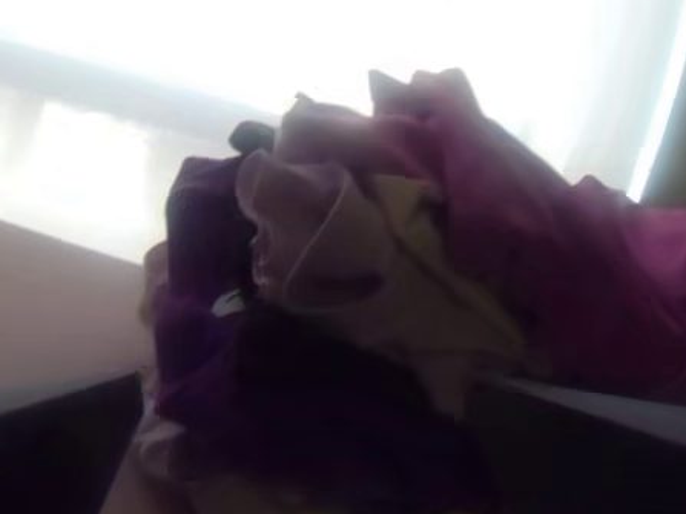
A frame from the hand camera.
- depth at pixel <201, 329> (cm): 25.9
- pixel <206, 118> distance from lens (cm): 62.7
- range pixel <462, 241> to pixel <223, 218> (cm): 16.8
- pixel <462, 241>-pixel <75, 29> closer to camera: pixel <462, 241>
